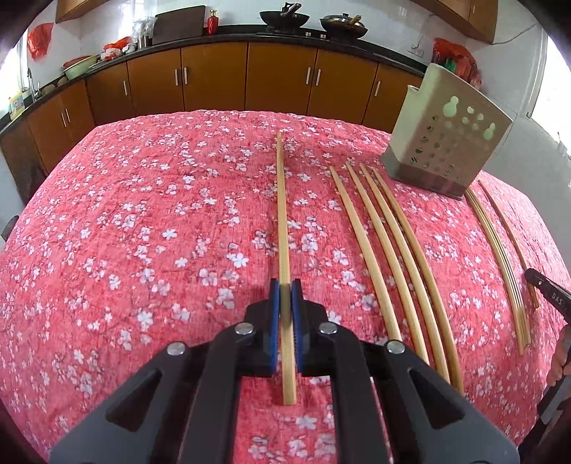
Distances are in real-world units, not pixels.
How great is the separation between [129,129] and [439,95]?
0.39m

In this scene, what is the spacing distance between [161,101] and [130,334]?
1.39 m

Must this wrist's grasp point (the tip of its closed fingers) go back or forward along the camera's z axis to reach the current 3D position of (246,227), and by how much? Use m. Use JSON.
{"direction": "forward", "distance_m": 0.022}

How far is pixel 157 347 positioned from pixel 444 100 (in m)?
0.29

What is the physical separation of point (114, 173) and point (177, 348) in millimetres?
214

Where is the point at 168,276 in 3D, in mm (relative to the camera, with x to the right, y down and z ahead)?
(-73, 27, 121)

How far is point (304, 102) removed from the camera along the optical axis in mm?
1112

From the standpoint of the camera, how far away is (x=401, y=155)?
200 mm

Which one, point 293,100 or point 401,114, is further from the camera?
point 293,100

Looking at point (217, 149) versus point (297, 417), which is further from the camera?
point (217, 149)

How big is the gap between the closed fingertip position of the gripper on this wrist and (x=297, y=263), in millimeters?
19

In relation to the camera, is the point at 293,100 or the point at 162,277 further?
the point at 293,100

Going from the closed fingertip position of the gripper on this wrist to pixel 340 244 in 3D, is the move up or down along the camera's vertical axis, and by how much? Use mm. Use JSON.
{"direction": "up", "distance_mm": 27}

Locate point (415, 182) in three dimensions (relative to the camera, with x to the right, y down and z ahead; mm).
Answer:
(152, -59, 217)

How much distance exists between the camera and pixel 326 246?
0.15m

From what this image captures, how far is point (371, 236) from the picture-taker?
6.39 inches

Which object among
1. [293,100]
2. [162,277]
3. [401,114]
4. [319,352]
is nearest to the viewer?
[319,352]

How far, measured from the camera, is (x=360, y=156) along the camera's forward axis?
240 millimetres

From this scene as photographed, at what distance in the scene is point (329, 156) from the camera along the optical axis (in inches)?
8.99

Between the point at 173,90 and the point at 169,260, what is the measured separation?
51.20 inches

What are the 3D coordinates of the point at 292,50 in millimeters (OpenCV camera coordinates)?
(42, -957, 854)

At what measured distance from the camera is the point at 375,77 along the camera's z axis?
3.174ft

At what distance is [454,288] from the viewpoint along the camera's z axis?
5.40 inches

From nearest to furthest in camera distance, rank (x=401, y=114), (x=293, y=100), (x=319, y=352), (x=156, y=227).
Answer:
(x=319, y=352), (x=156, y=227), (x=401, y=114), (x=293, y=100)

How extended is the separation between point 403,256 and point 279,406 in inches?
5.26

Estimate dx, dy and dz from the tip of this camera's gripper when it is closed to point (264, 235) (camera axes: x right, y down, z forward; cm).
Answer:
(-1.4, -3.3, 2.0)

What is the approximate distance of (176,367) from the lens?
55 millimetres
